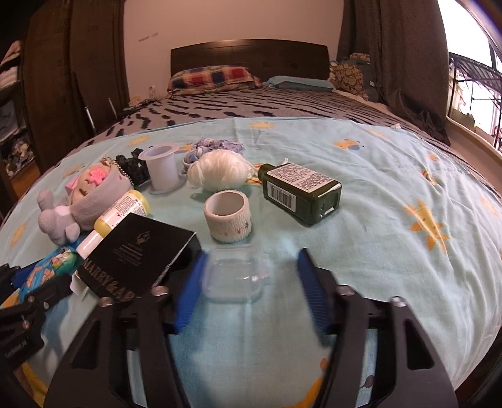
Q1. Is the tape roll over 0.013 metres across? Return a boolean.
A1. True

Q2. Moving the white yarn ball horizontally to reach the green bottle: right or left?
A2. right

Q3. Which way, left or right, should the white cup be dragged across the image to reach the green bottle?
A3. right

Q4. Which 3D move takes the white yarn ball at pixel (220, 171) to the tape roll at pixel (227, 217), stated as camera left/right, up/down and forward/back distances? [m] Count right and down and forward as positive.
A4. (0.012, 0.037, -0.040)

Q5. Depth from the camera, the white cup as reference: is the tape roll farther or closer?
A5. closer

